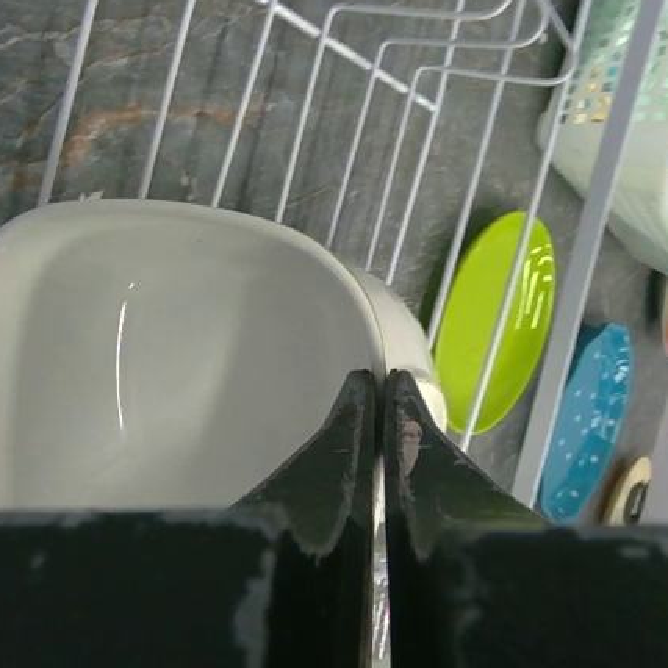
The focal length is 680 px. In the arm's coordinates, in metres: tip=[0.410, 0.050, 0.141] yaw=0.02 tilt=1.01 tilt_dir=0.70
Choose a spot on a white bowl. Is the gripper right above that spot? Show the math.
White bowl: pixel (169, 327)
Where the gripper would land: (257, 337)
Gap right in the image ≈ -0.011 m
Gap up in the image ≈ 0.001 m
Image right, in the arm's axes = (cos(yaw), sin(yaw)) = (cos(0.02), sin(0.02)) = (1.000, 0.020)
Image up, in the arm's axes = (-sin(yaw), cos(yaw)) = (-0.020, 1.000)
Move = gap right × image right + gap up × image up = -0.011 × (1.000, 0.020) + 0.001 × (-0.020, 1.000) = (-0.011, 0.001) m
Goal = tip + move = (0.410, 0.050) + (-0.011, 0.001) = (0.399, 0.051) m
Length of the move = √((-0.011)² + 0.001²) = 0.011 m
Lined up (within 0.02 m)? 0.011 < 0.02, so yes
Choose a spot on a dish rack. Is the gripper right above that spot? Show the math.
Dish rack: pixel (288, 113)
Where the gripper would land: (257, 337)
Gap right in the image ≈ 0.098 m
Gap up in the image ≈ 0.048 m
Image right, in the arm's axes = (cos(yaw), sin(yaw)) = (cos(0.02), sin(0.02)) = (1.000, 0.020)
Image up, in the arm's axes = (-sin(yaw), cos(yaw)) = (-0.020, 1.000)
Move = gap right × image right + gap up × image up = 0.098 × (1.000, 0.020) + 0.048 × (-0.020, 1.000) = (0.097, 0.050) m
Goal = tip + move = (0.410, 0.050) + (0.097, 0.050) = (0.507, 0.100) m
Length of the move = √(0.097² + 0.050²) = 0.109 m
Lined up (within 0.02 m)? 0.109 ≥ 0.02, so no
